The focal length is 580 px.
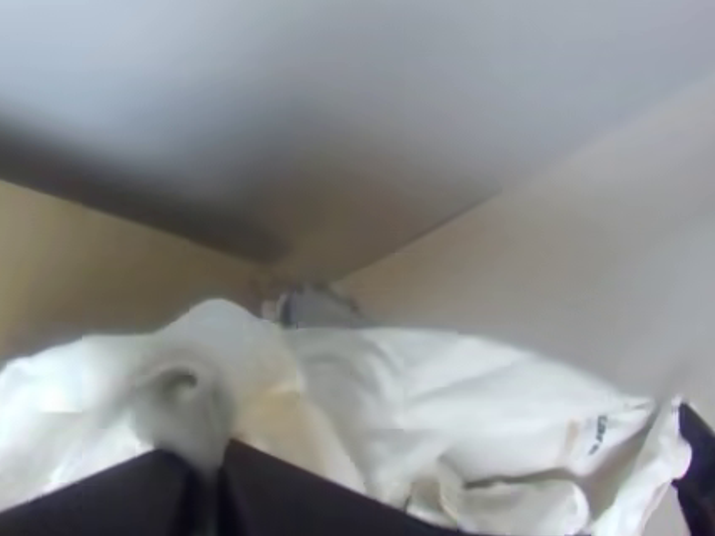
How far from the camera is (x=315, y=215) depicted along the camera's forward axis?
3.688ft

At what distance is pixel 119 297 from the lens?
585mm

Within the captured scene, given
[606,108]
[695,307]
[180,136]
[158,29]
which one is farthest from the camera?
[695,307]

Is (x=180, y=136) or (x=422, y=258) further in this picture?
(x=422, y=258)

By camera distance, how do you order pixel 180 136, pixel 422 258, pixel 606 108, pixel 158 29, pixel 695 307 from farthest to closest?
pixel 695 307 → pixel 422 258 → pixel 606 108 → pixel 180 136 → pixel 158 29

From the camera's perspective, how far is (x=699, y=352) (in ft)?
5.558

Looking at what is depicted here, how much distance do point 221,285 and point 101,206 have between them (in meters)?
0.317

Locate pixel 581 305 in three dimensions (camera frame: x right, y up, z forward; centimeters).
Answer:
(81.0, -12.0, 195.3)

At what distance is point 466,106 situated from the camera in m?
0.941

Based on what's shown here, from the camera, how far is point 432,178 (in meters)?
1.118

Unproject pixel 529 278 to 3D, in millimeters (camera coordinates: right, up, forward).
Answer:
(538, -27, 1735)

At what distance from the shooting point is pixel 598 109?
3.433 ft

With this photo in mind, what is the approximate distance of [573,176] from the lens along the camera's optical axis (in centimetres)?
124.2

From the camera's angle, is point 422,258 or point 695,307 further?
point 695,307

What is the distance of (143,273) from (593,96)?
0.864m

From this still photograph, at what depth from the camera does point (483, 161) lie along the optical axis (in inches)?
43.88

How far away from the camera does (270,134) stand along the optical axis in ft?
2.874

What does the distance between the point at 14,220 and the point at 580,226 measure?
138.0 cm

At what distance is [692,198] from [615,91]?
0.787m

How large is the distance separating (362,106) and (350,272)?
59.2 cm

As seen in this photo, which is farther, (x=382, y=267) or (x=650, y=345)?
(x=650, y=345)

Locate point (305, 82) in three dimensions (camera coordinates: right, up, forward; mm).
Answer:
(-65, 263, 795)

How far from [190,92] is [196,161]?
156 mm
